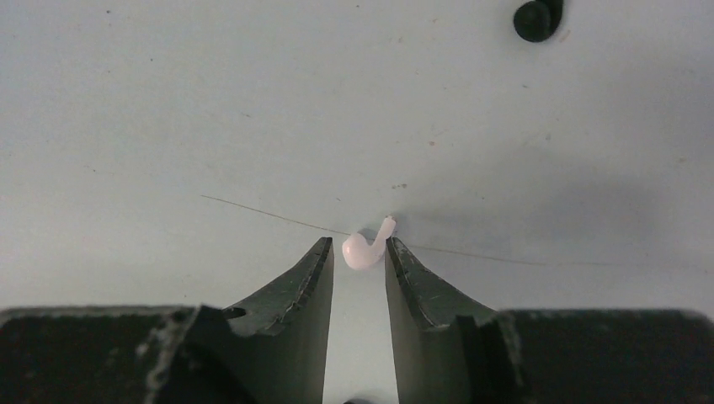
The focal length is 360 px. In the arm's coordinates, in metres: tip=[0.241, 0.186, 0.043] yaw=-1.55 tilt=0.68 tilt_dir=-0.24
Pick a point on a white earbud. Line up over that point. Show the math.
White earbud: at (363, 254)
Spot straight below the gripper: (345, 222)
Error right in the picture ≈ 0.009 m
Error up in the picture ≈ -0.017 m
Picture right, in the arm's axes = (cos(yaw), sin(yaw)) = (cos(-1.55), sin(-1.55)) = (0.021, -1.000)
Picture up, in the arm's axes = (-sin(yaw), cos(yaw)) = (1.000, 0.021)
Move = error right × picture right + error up × picture up = 0.009 × (0.021, -1.000) + (-0.017) × (1.000, 0.021) = (-0.017, -0.009) m
New position = tip + move = (0.241, 0.186) + (-0.017, -0.009) = (0.224, 0.177) m
Distance to move = √((-0.017)² + (-0.009)²) = 0.019 m
Lined up before moving (within 0.02 m)? 0.019 < 0.02, so yes
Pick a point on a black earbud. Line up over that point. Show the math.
Black earbud: at (534, 31)
Spot straight below the gripper: (345, 222)
Error right in the picture ≈ 0.087 m
Error up in the picture ≈ 0.091 m
Picture right, in the arm's axes = (cos(yaw), sin(yaw)) = (cos(-1.55), sin(-1.55)) = (0.021, -1.000)
Picture up, in the arm's axes = (-sin(yaw), cos(yaw)) = (1.000, 0.021)
Move = error right × picture right + error up × picture up = 0.087 × (0.021, -1.000) + 0.091 × (1.000, 0.021) = (0.093, -0.085) m
New position = tip + move = (0.241, 0.186) + (0.093, -0.085) = (0.334, 0.101) m
Distance to move = √(0.093² + (-0.085)²) = 0.126 m
Lined up before moving (within 0.02 m)? 0.126 ≥ 0.02, so no
